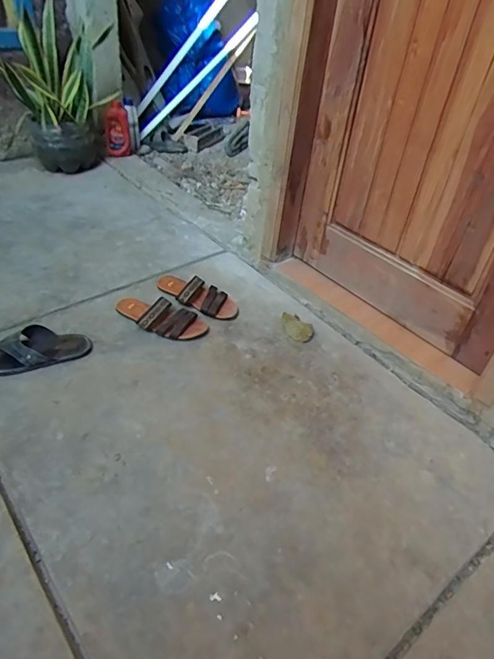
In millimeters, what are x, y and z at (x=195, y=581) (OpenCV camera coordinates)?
(-84, 408, 743)

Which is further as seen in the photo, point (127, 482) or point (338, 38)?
point (338, 38)

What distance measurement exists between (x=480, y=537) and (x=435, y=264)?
0.577 metres

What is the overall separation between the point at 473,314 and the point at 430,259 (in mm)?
158

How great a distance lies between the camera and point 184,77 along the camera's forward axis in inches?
90.48

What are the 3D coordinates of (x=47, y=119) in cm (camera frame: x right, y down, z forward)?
(-76.2, -80.3, 175.8)

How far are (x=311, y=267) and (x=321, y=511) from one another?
74.2cm

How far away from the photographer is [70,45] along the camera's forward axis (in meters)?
1.781

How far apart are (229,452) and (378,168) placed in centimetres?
73.8

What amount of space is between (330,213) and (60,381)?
807 millimetres

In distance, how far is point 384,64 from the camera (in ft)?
3.254

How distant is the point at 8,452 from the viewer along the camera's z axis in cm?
87.3

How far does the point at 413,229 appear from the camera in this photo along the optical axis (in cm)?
107.7

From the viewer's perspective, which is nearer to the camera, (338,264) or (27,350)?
(27,350)

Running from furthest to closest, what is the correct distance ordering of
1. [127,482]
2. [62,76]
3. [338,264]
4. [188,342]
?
[62,76] → [338,264] → [188,342] → [127,482]

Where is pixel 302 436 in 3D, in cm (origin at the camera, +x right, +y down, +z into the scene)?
(11.8, 22.7, 97.6)

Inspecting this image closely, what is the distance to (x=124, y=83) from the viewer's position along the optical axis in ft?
6.679

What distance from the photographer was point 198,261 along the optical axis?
4.650ft

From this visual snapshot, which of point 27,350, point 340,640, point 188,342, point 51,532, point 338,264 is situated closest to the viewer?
point 340,640

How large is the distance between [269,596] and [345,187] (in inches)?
36.89

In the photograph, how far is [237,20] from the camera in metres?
2.350

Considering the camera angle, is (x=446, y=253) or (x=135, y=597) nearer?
(x=135, y=597)

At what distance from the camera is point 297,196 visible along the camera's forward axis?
1267 mm
